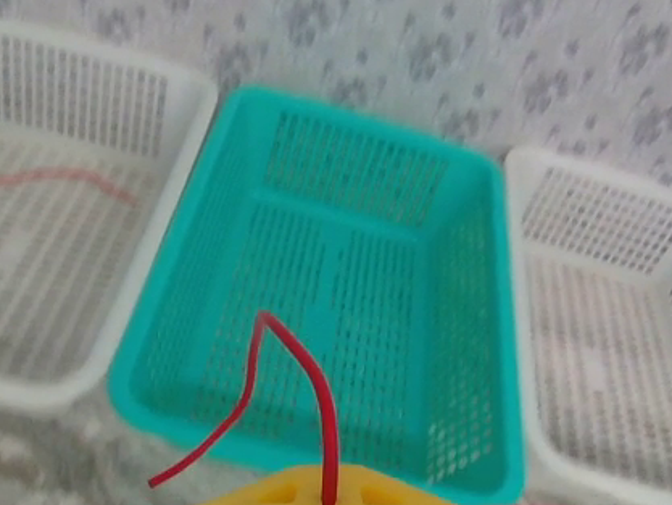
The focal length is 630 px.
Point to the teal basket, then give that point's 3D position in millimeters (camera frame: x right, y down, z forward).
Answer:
(390, 297), at (51, 43, 598)

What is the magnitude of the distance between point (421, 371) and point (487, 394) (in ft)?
0.344

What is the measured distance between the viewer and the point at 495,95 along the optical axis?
24.00 inches

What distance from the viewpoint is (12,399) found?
0.342 meters

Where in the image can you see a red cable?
[327,483]

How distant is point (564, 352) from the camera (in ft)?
1.988

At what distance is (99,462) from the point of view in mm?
432

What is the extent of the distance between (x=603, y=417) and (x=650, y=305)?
0.573 feet

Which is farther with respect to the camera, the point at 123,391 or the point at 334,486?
the point at 123,391

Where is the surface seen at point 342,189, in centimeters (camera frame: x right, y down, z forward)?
(0.6, -6.2, 63.3)

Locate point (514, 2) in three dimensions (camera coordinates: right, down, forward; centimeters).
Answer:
(15.2, -21.2, 54.3)

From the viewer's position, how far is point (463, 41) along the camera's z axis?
57.3 cm

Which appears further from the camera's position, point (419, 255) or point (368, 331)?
point (419, 255)

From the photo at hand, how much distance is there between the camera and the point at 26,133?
1.986 ft

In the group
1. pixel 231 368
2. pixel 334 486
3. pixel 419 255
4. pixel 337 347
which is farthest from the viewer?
pixel 419 255

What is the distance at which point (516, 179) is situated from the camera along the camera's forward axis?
59.7 cm

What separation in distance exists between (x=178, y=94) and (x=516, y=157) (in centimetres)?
32.8

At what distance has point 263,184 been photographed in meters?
0.634

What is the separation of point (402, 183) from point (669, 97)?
25.8 cm
